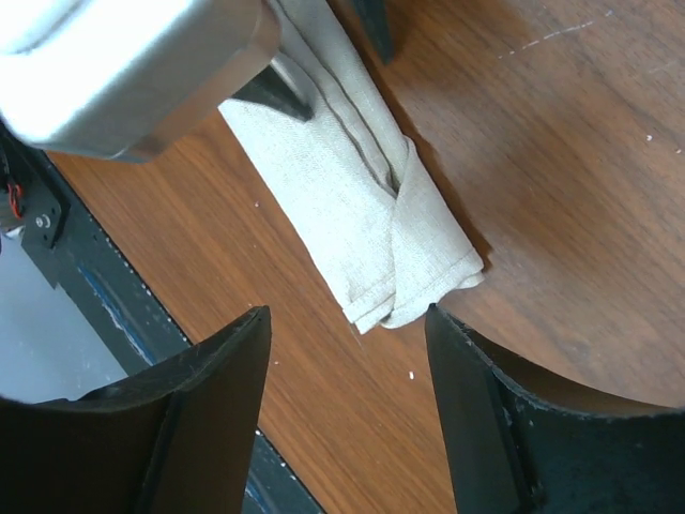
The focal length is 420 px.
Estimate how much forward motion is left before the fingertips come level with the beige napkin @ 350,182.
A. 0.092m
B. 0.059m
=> A.
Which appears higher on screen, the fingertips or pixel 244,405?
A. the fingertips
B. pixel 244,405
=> A.
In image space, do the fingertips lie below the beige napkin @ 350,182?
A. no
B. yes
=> B.
